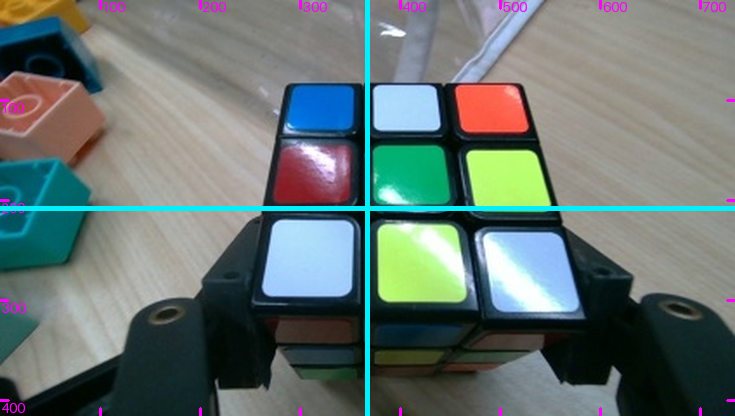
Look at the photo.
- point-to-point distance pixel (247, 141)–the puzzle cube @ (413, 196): 12 centimeters
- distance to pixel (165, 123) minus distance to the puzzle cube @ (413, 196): 11 centimeters
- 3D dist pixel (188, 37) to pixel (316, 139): 19 centimeters
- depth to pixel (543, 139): 17 centimeters
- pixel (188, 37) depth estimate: 21 centimeters
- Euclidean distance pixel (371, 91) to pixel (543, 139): 12 centimeters
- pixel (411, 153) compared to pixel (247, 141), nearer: pixel (411, 153)
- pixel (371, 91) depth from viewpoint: 8 centimeters
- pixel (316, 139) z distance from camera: 7 centimeters
